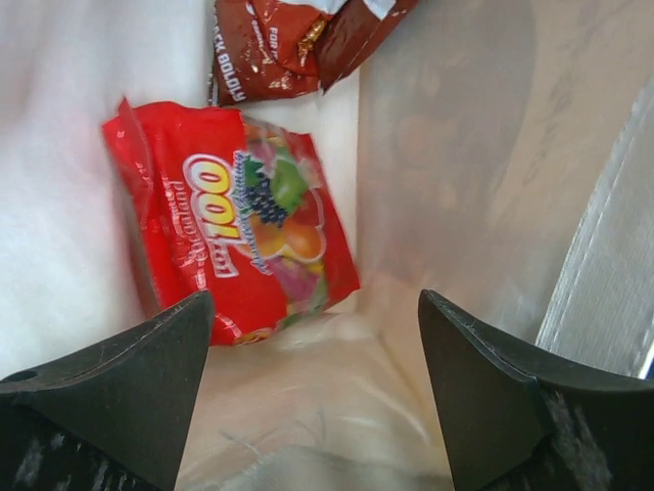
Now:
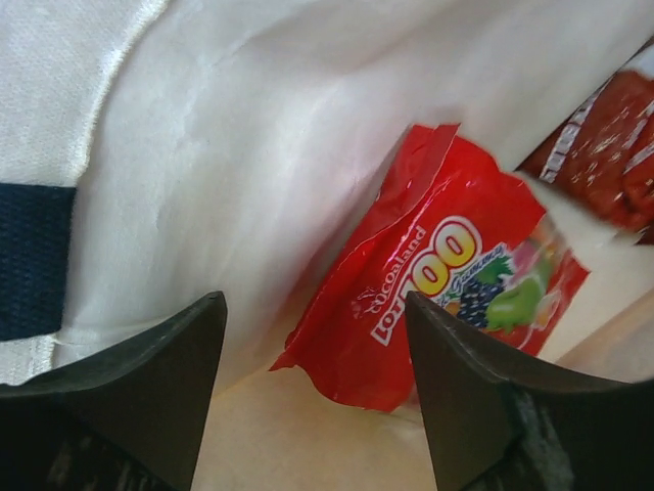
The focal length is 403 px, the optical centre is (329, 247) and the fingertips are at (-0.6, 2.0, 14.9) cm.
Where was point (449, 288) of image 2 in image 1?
[237, 208]
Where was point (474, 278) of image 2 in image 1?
[246, 188]
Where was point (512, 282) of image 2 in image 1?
[269, 170]
